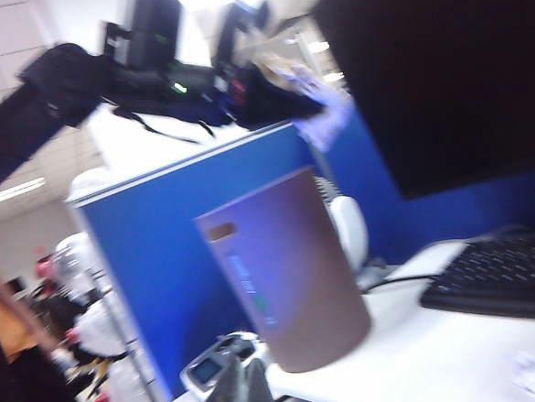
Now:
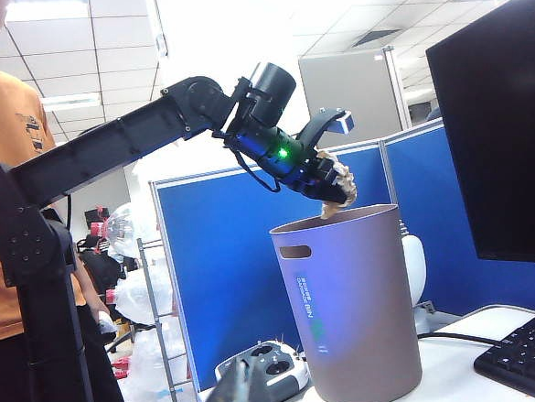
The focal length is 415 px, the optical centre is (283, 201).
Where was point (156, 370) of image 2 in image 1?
[139, 397]
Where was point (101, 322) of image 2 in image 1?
[55, 362]
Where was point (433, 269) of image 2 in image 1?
[374, 226]
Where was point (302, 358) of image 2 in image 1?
[264, 340]
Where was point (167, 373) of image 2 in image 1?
[150, 397]
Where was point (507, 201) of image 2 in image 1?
[414, 140]
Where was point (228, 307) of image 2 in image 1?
[182, 310]
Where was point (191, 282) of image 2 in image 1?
[138, 294]
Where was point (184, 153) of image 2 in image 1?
[118, 173]
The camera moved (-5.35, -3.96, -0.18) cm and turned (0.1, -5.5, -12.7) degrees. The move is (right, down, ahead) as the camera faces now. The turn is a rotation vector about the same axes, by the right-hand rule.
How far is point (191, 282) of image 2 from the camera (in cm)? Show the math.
Match in image 1: (138, 294)
Lens distortion: small
Corrected for the turn = (138, 294) rotated by (-0.1, 5.5, 12.7) degrees = (165, 263)
Parallax in x = 165 − 191 = -26 px
Pixels from centre = 165 − 283 = -118 px
Depth = (focal length × move right − pixels from centre × move ahead) ÷ parallax = (415 × (-5.35) − (-118) × (-0.18)) ÷ (-26) = (-2220.25 − 21.24) ÷ (-26) = -2241.49 ÷ (-26) = 86.2 cm
